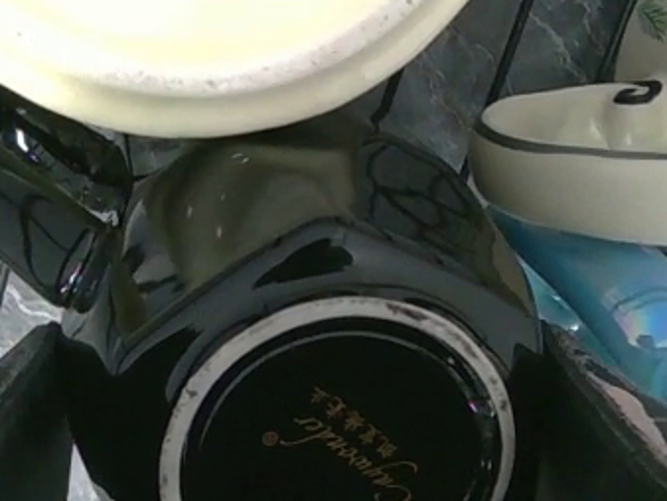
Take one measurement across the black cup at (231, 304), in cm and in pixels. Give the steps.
Actual size ≈ 6.4 cm
Edge pixels: (69, 399), (454, 174)
Size in pixels = sqrt((454 - 69)^2 + (399 - 174)^2) = 446 px
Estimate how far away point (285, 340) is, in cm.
10.6
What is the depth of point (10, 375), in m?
0.12
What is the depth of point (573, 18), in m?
0.24
